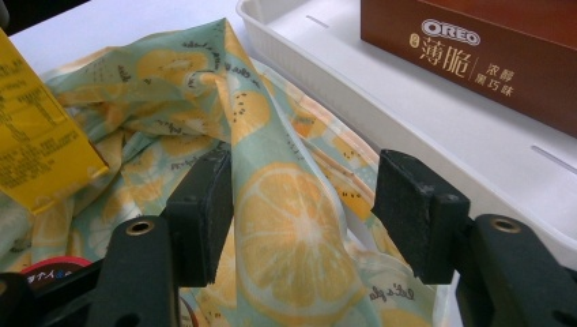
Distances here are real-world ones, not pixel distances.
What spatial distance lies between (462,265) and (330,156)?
0.105 meters

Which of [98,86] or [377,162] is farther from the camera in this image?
[98,86]

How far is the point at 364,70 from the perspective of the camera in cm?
24.9

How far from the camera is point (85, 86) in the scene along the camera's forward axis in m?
0.183

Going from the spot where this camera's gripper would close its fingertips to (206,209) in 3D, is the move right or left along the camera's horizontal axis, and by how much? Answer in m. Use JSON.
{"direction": "left", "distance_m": 0.028}

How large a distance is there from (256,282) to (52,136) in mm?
127

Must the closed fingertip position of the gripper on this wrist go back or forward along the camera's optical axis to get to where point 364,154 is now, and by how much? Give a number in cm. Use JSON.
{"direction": "forward", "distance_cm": 4.6}

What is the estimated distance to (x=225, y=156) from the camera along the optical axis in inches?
4.06

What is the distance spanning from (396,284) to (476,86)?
159 mm

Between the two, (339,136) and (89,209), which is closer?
(339,136)

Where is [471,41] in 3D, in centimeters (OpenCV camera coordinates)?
(11.9, -7.9, 19.1)

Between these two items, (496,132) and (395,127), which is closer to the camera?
(395,127)

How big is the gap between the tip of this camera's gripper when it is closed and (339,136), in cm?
6.3

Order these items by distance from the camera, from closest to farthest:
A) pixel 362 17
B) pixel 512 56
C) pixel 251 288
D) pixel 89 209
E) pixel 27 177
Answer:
pixel 251 288, pixel 27 177, pixel 512 56, pixel 89 209, pixel 362 17

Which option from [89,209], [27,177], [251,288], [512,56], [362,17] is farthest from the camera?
[362,17]

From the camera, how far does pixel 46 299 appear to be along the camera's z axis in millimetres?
61

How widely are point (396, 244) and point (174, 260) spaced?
0.215 ft

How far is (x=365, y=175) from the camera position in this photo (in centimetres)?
15.8

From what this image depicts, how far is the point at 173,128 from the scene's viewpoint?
9.03 inches

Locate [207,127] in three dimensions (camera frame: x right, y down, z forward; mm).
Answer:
(-57, -25, 211)

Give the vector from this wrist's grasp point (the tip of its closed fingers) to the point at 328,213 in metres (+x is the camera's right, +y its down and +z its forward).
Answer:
(0.006, 0.012, -0.005)

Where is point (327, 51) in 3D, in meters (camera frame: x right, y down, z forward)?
(0.036, -0.103, 0.271)

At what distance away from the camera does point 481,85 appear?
206mm

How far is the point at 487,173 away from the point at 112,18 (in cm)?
45.2

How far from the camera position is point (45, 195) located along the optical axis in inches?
5.90

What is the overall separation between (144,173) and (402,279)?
192 millimetres

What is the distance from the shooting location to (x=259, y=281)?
8.7 cm
